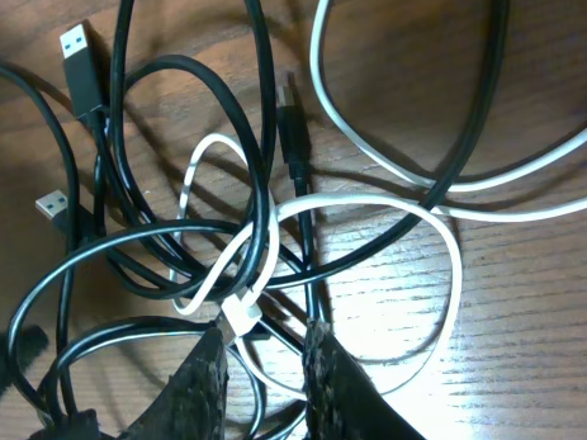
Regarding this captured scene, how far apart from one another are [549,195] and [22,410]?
0.294 m

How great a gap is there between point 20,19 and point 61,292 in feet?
0.402

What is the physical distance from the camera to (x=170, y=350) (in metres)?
0.196

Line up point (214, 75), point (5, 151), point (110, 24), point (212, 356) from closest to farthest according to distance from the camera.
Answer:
1. point (212, 356)
2. point (214, 75)
3. point (110, 24)
4. point (5, 151)

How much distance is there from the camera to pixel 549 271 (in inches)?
5.80

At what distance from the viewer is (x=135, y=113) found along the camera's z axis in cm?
16.9

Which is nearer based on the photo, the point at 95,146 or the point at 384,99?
the point at 384,99

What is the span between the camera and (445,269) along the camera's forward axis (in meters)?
0.155

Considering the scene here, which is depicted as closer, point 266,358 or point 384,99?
point 384,99

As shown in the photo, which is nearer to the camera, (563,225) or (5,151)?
(563,225)

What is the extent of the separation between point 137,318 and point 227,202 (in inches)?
2.62

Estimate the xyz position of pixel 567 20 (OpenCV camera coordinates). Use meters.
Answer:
(0.081, -0.059, 0.129)

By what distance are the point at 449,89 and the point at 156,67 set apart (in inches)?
4.18

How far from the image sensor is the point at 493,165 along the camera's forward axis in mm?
143

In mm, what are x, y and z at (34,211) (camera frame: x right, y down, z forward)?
(-130, -4, 195)

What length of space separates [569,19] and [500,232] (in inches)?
2.65

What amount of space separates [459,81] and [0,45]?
0.195m

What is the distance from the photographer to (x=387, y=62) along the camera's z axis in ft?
0.466

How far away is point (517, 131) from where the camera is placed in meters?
0.139

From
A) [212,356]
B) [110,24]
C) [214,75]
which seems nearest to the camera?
[212,356]

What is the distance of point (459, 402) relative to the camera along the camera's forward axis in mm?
167

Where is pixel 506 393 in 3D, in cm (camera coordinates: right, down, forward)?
(7.9, 6.5, 16.2)

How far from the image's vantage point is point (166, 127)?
0.167 metres
